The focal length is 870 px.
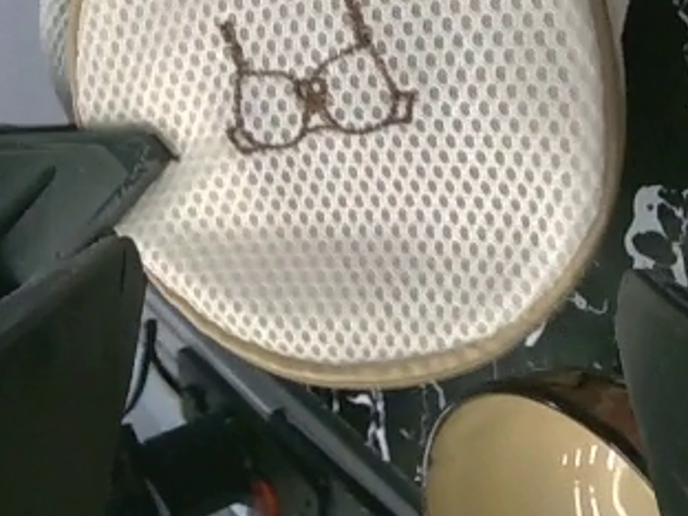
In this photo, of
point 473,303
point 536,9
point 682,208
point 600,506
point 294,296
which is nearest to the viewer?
point 536,9

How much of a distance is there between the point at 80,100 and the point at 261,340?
90 millimetres

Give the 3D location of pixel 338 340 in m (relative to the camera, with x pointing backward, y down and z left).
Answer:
(-0.240, 0.022, 0.001)

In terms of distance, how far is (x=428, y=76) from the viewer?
0.213 meters

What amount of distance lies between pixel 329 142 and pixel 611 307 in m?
0.134

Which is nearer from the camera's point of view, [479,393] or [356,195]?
[356,195]

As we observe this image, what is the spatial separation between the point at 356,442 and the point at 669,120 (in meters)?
0.287

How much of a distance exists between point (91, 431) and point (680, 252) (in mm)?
208

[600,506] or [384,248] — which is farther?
[600,506]

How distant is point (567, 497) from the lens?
308 millimetres

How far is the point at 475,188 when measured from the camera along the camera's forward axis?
21.5 centimetres

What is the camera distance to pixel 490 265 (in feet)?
0.716

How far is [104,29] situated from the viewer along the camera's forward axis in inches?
9.78

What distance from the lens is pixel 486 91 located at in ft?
0.682

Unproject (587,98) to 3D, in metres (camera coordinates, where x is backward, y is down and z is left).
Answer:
(-0.200, -0.038, -0.058)

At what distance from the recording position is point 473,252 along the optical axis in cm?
21.9

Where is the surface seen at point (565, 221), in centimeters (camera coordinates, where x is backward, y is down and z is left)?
(-20.8, -0.9, -5.4)

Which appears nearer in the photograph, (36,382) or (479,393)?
(36,382)

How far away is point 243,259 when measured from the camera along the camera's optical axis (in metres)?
0.247

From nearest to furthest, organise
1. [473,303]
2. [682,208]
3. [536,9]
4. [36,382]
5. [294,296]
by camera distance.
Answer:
[36,382], [536,9], [473,303], [294,296], [682,208]

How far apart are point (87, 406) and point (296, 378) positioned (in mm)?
127

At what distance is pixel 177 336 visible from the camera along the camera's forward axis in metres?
0.682

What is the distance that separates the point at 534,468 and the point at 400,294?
10.7cm
